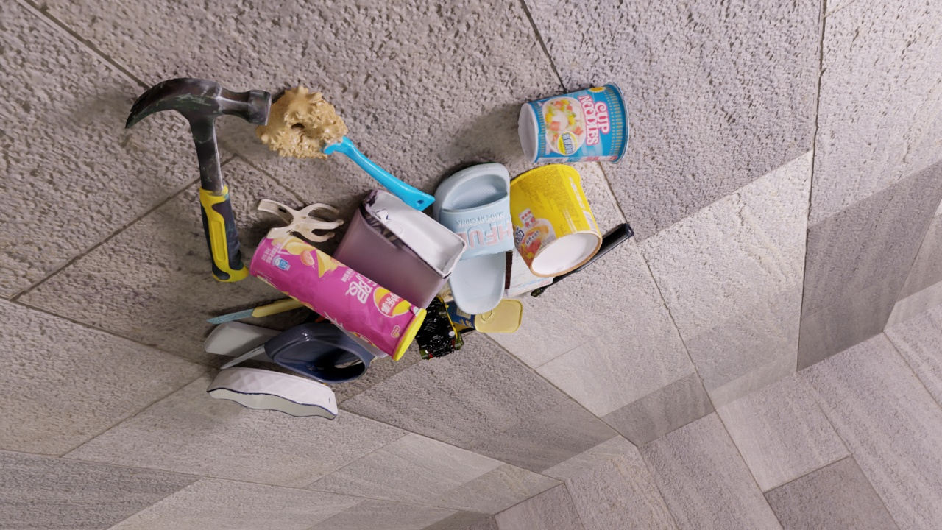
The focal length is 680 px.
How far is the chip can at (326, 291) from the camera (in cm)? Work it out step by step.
Edge pixels: (257, 246), (413, 337)
Actual size parallel to the image plane ≈ 22.0 cm
Size in the image = √((413 - 257)² + (337 - 246)²) = 181 px
Depth = focal length × actual size / size in the image = 680 × 22.0 / 181 = 82.7 cm
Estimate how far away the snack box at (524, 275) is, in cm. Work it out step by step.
Edge pixels: (505, 278), (553, 278)
Actual size parallel to the image plane ≈ 7.8 cm
Size in the image = 553 - 505 = 48 px
Depth = focal length × actual size / size in the image = 680 × 7.8 / 48 = 110.5 cm
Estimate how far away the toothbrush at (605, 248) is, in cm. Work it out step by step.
Edge pixels: (530, 294), (630, 227)
Actual size parallel to the image plane ≈ 20.9 cm
Size in the image = √((630 - 530)² + (294 - 227)²) = 120 px
Depth = focal length × actual size / size in the image = 680 × 20.9 / 120 = 118.4 cm
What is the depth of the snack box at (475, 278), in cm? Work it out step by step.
Edge pixels: (438, 294), (505, 294)
Actual size parallel to the image plane ≈ 10.1 cm
Size in the image = 505 - 438 = 67 px
Depth = focal length × actual size / size in the image = 680 × 10.1 / 67 = 102.5 cm
